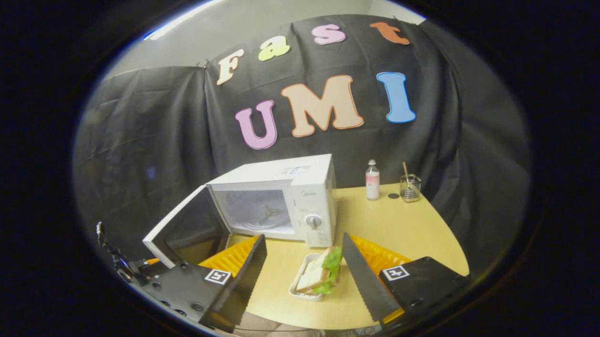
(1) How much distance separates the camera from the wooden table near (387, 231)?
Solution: 0.398 m
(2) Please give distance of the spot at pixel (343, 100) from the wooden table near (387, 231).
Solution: 0.653 m
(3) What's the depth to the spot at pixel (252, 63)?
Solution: 0.733 m
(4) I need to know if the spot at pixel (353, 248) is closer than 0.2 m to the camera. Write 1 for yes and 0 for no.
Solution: 1
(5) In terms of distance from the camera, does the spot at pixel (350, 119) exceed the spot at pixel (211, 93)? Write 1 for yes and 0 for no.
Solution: 0
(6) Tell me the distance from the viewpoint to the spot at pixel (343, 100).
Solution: 0.651 m
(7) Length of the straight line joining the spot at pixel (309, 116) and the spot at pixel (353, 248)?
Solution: 0.732 m
